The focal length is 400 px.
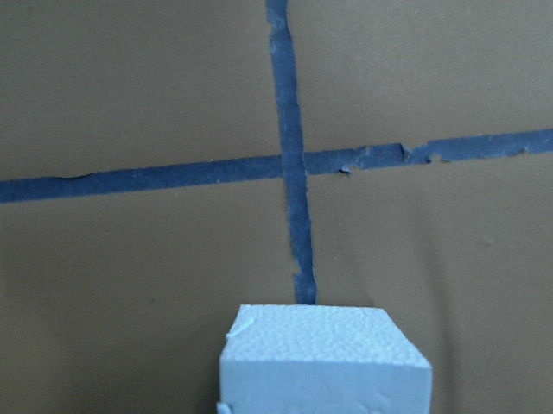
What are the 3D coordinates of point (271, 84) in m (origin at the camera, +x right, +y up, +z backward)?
(-0.002, 0.052, -0.170)

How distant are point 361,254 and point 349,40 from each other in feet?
0.299

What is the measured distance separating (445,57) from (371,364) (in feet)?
0.429

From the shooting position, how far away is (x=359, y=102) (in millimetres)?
170

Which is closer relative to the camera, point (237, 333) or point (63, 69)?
point (237, 333)

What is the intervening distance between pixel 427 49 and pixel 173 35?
108mm

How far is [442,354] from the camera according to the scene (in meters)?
0.170

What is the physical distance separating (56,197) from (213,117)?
0.248ft

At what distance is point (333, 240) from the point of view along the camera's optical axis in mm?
170

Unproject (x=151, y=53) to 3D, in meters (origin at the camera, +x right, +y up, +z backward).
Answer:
(-0.054, 0.065, -0.170)

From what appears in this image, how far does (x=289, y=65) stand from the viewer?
17.0 centimetres

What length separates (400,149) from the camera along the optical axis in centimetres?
17.0

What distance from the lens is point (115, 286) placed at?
0.171 meters

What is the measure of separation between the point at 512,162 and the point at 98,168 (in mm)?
177

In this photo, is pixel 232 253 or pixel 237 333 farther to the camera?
pixel 232 253

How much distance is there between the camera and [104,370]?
0.172 metres

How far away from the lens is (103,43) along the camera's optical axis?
170 mm

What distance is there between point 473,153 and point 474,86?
0.094ft

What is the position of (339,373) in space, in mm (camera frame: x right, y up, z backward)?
(17, -46, -109)

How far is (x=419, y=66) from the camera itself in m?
0.170
